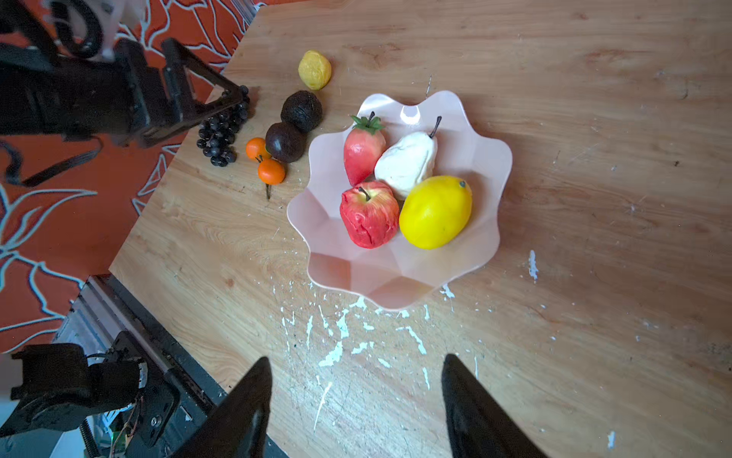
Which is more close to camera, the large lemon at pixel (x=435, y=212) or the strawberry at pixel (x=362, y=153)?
The large lemon.
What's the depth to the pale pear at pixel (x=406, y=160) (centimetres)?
28.2cm.
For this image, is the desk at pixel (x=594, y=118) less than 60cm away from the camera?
Yep.
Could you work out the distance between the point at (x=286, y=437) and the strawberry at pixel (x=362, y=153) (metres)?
0.329m.
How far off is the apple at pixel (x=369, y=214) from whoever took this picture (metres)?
0.279m.
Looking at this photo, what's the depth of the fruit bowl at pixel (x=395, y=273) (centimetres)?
29.5cm.
